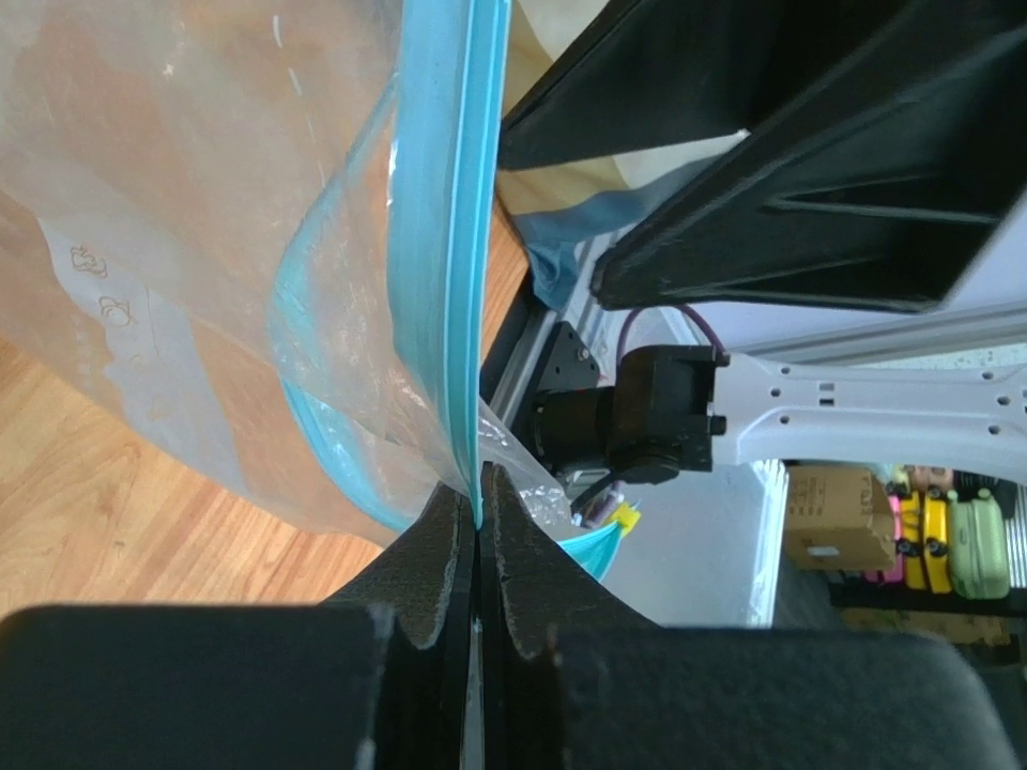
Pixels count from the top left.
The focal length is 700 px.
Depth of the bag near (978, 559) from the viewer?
3.17 metres
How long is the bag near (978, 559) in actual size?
0.50 metres
